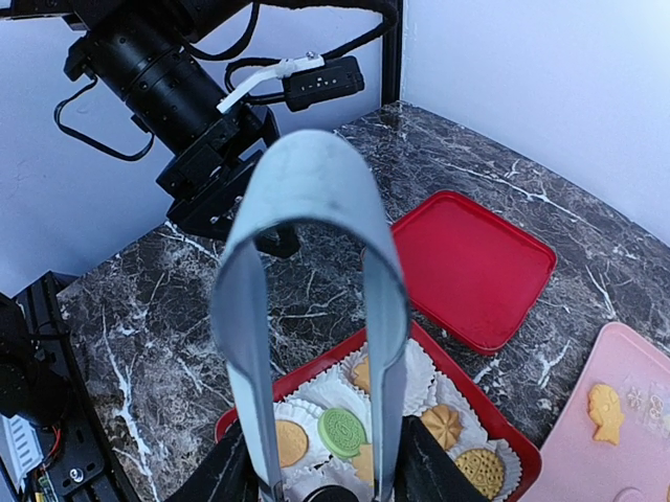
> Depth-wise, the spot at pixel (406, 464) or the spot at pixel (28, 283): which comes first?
the spot at pixel (406, 464)
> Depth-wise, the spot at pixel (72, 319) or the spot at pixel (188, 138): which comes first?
the spot at pixel (188, 138)
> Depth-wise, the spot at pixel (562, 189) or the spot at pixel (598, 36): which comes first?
the spot at pixel (598, 36)
